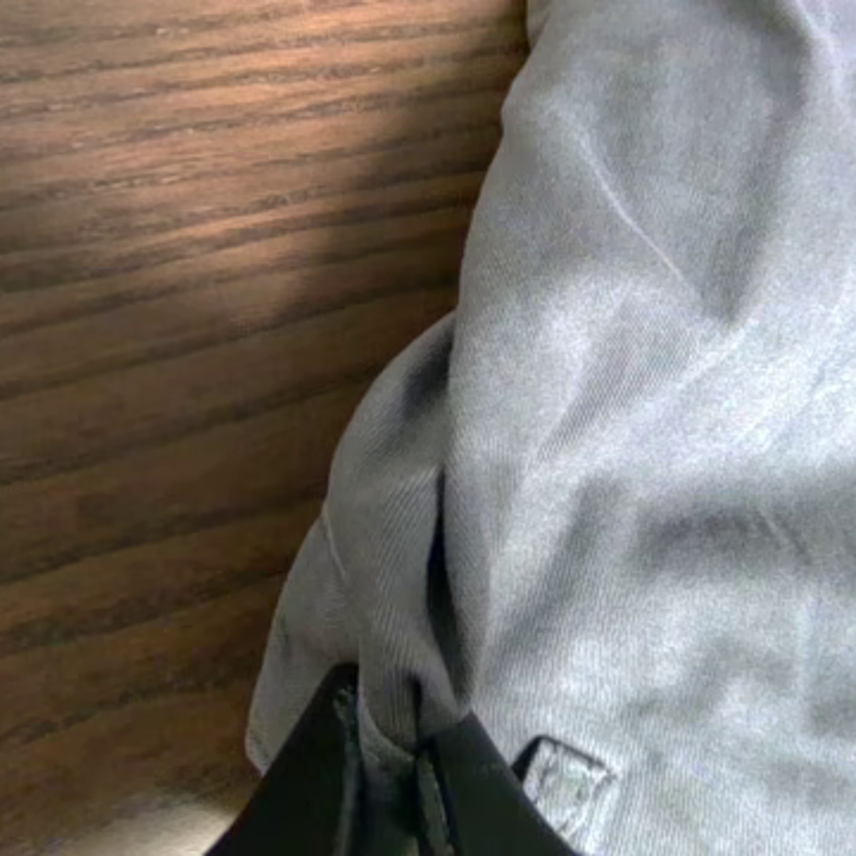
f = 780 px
The off-center distance of the grey cloth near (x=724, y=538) from the gripper centerline is 6.3cm to the right.
Looking down the gripper's axis, the fingertips are behind the grey cloth by 4.9cm.
